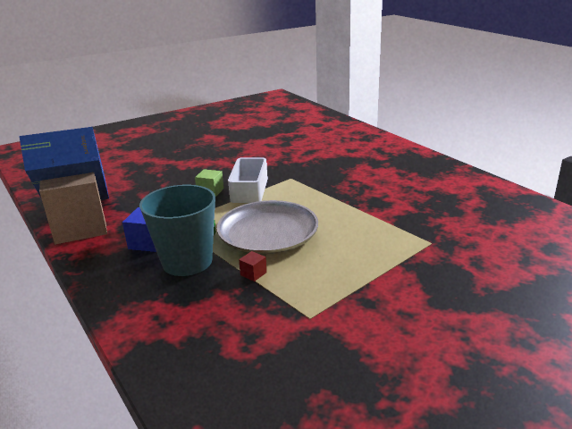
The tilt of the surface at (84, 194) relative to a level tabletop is 90°.
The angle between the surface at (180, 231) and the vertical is 9°.
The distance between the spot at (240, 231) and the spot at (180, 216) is 14.2 cm.
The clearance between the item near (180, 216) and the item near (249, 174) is 12.6 cm.
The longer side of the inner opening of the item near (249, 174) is 8.6 cm.
